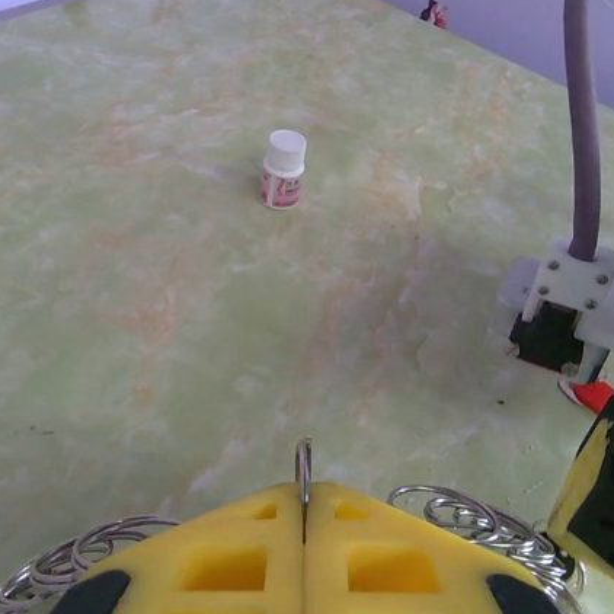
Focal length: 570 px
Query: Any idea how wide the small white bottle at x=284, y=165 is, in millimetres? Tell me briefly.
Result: The true width of the small white bottle at x=284, y=165 is 27 mm.
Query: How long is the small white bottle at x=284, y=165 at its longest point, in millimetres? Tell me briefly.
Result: The maximum extent of the small white bottle at x=284, y=165 is roughly 54 mm.
